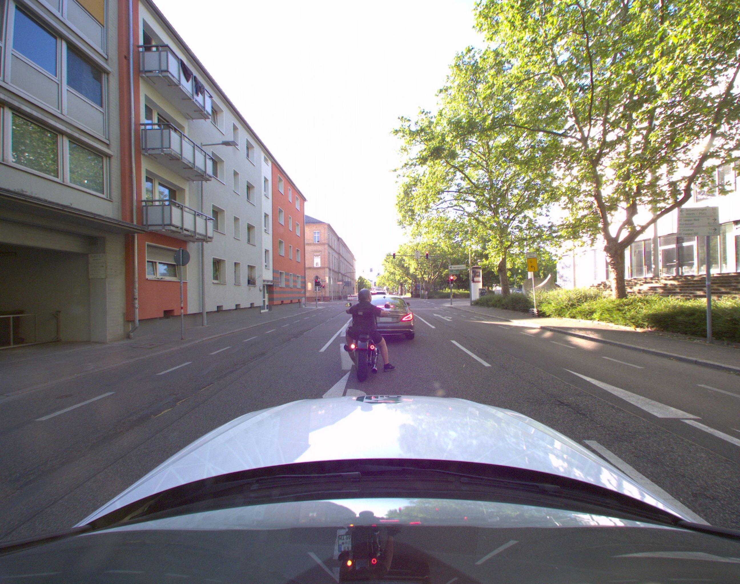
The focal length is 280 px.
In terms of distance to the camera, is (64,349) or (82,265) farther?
(82,265)

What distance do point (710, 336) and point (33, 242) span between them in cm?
1832

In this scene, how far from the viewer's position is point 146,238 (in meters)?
10.2

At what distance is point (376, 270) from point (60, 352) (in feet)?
150

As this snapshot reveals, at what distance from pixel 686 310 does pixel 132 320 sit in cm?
1769

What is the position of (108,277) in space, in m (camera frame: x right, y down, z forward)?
(-8.58, -0.42, 8.91)

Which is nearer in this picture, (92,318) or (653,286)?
(92,318)

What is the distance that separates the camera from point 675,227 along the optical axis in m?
7.21

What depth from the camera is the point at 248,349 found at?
799cm

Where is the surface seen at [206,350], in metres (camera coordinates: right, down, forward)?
(-4.97, 1.73, 8.14)

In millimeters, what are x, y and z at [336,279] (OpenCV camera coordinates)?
(-8113, -2185, 57962)

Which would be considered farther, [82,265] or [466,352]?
[82,265]

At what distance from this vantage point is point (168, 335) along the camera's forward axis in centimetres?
1042

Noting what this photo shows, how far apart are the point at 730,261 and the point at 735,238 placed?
1709 millimetres

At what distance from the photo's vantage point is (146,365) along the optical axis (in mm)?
6488

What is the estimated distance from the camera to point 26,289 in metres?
9.11

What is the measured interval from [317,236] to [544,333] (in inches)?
1728

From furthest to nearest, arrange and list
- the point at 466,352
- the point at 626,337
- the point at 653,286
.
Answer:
the point at 653,286 → the point at 626,337 → the point at 466,352

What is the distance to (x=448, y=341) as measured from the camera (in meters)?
8.35

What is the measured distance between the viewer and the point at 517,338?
354 inches

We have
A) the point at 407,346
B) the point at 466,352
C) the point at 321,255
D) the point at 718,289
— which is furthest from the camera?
the point at 321,255

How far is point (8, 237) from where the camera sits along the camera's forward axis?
22.7 feet

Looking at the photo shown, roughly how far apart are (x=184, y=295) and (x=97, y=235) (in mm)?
4017
